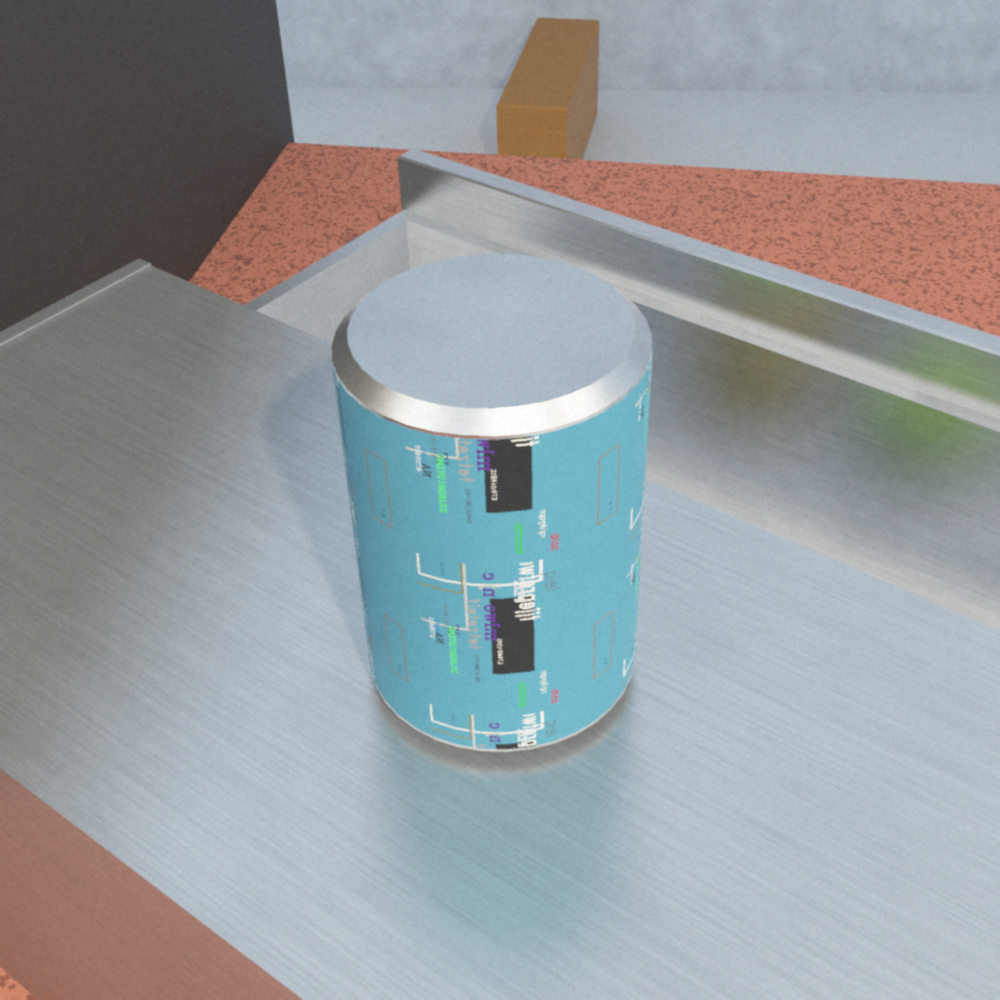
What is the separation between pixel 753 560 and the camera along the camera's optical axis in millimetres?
405

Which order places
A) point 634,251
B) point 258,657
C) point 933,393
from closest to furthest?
point 258,657, point 933,393, point 634,251

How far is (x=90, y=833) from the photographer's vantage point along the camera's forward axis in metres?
0.334

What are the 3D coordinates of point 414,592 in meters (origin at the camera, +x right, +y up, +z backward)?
(-0.020, -0.022, -0.317)

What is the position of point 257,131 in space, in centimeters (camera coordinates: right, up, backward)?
(-17.5, 26.6, -96.3)

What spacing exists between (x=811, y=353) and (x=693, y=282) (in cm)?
6.0

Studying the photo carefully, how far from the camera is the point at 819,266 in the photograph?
865 mm

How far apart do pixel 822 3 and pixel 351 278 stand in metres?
2.603

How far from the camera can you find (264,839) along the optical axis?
0.331m

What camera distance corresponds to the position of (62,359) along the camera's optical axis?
50.1 cm

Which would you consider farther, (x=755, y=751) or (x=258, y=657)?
(x=258, y=657)

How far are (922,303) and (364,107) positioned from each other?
7.929 feet

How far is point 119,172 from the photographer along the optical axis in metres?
0.758

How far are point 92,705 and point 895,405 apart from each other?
33.3 centimetres

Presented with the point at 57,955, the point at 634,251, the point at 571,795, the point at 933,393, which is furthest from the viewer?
the point at 634,251

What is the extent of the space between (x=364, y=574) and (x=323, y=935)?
8.6 cm

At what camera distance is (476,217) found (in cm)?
63.8

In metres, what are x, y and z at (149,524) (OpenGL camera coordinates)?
(-0.112, -0.008, -0.425)

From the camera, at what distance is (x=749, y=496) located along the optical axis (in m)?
0.612

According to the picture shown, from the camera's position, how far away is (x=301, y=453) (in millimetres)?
452

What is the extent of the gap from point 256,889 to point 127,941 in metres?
0.066

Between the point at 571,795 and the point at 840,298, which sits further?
the point at 840,298
